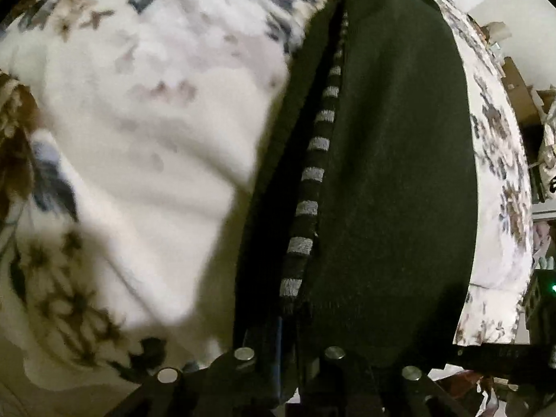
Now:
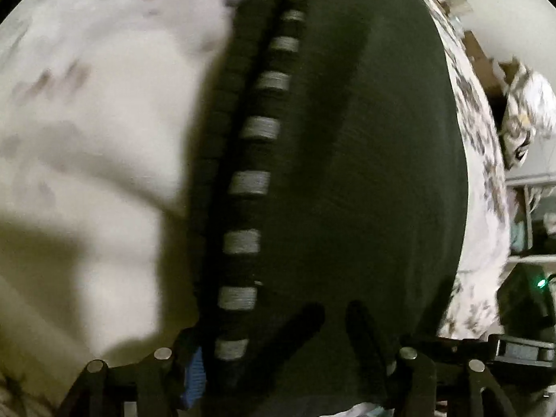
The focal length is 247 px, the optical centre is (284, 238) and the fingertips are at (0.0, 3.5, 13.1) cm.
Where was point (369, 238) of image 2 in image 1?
[389, 234]
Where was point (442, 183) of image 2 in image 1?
[452, 197]
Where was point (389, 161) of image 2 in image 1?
[411, 174]
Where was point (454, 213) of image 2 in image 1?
[461, 225]
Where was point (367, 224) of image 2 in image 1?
[389, 222]
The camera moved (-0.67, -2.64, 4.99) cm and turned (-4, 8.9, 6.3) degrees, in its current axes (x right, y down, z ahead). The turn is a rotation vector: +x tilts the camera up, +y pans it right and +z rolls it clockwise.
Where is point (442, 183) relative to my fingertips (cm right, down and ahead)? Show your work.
Same point in image 1: (452, 197)
Lens distortion: too large to triangulate
Depth ≈ 17.0 cm
Right of the camera ≈ 13.0 cm
Down from the camera ≈ -4.6 cm
From the fingertips = (right, down, depth) - fingertips = (13.0, -4.6, 17.0) - (0.0, 3.5, 13.1) = (13.0, -8.1, 3.9) cm
Between the fingers? no
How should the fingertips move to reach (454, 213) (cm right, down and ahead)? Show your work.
Same point in image 1: (461, 225)
Lens distortion: too large to triangulate
Depth ≈ 18.9 cm
Right of the camera ≈ 15.7 cm
Down from the camera ≈ -2.3 cm
From the fingertips = (right, down, depth) - fingertips = (15.7, -2.3, 18.9) - (0.0, 3.5, 13.1) = (15.7, -5.8, 5.8) cm
Between the fingers? no
